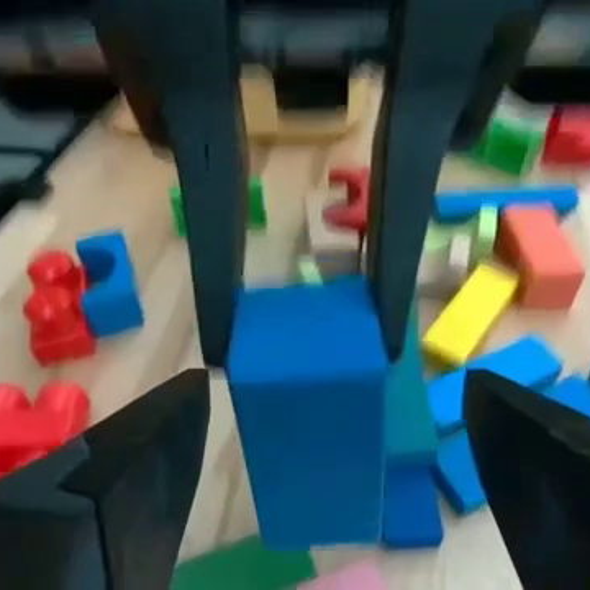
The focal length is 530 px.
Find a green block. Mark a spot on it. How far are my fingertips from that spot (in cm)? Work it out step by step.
Where the fingertips would meet: at (338, 388), depth: about 10.9 cm
Green block: at (507, 148), depth: about 39.4 cm
Ahead = object depth - fingertip depth = 39.4 - 10.9 = 28.5 cm
Right of the fingertips: about 15.3 cm
Down from the fingertips: about -12.9 cm
Total distance = sqrt(ahead^2 + right^2 + down^2) = sqrt(28.5^2 + 15.3^2 + (-12.9)^2) = 34.8 cm
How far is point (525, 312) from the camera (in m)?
0.309
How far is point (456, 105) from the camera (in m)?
0.111
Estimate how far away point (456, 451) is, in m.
0.237
